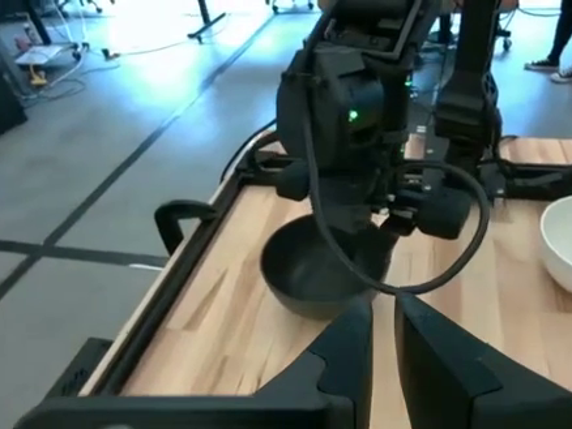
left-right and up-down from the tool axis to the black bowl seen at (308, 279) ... 52 millimeters left and 172 millimeters down.
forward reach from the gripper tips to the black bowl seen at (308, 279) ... 381 millimeters.
